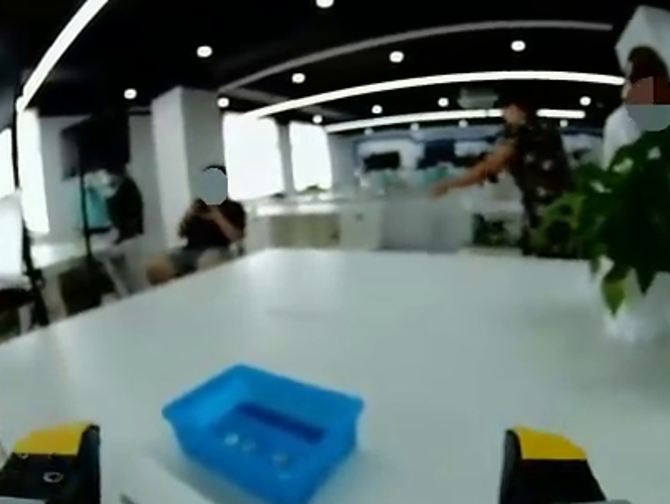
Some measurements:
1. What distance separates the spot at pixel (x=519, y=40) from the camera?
310 centimetres.
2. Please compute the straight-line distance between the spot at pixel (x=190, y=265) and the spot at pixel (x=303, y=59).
295 centimetres.
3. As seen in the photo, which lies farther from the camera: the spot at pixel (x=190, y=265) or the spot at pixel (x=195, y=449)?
The spot at pixel (x=190, y=265).
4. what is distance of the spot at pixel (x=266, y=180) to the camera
534 centimetres.
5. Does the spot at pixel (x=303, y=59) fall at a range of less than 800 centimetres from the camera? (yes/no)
Yes.
